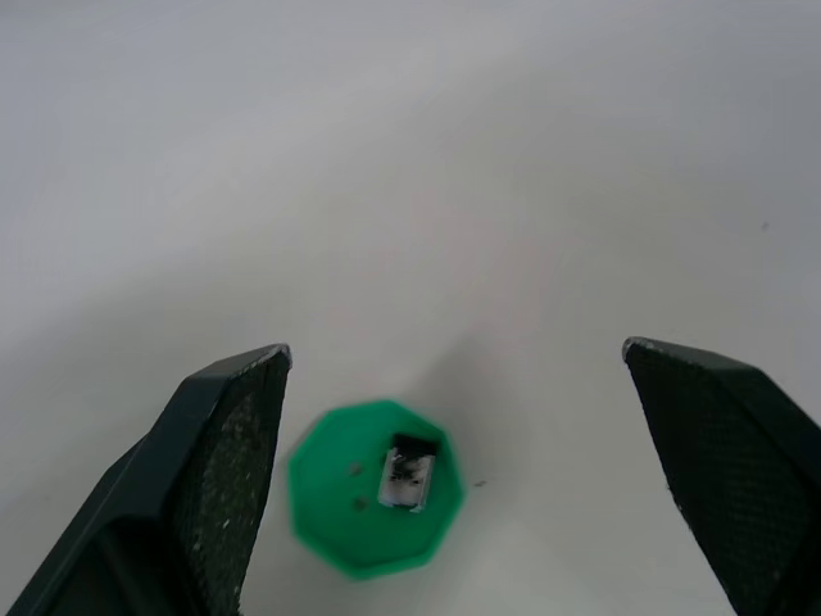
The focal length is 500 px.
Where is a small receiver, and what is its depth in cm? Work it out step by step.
Pixel: (407, 471)
Endpoints: (400, 507), (414, 438)
Size in pixels = sqrt((414 - 400)^2 + (507 - 438)^2) = 70 px
Actual size ≈ 2.0 cm
Depth = focal length * actual size / size in pixels = 500 * 2.0 / 70 = 14.3 cm
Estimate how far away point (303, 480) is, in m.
0.14
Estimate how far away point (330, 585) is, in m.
0.12
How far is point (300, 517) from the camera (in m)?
0.13
